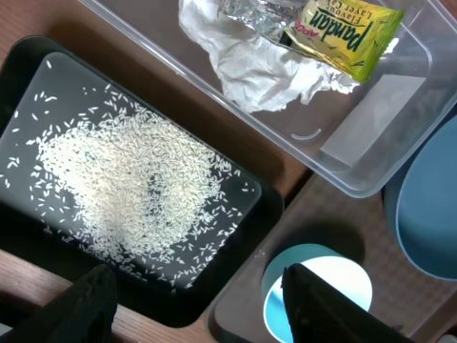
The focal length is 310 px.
The side-to-side move that centers the gripper on the black rice tray near column 7, row 203 is 189 millimetres to the left.
